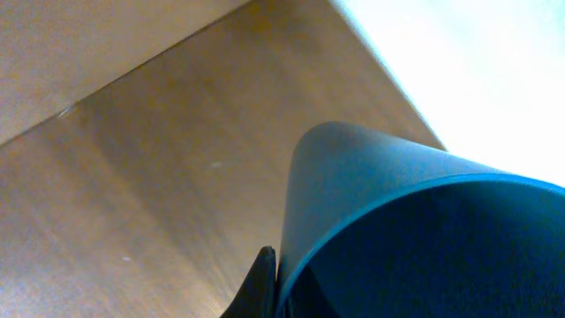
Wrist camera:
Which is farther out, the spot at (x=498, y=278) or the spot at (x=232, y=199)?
the spot at (x=232, y=199)

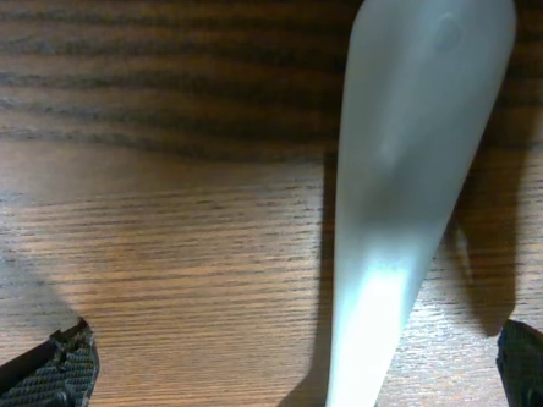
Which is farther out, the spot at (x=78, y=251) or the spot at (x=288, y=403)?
the spot at (x=288, y=403)

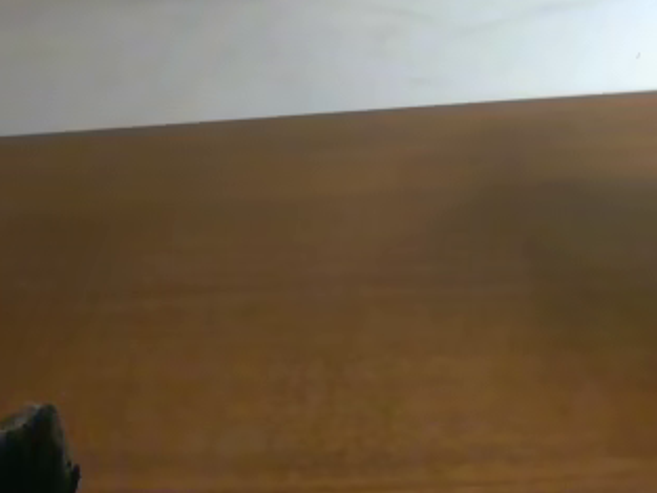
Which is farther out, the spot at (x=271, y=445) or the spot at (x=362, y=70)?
the spot at (x=362, y=70)

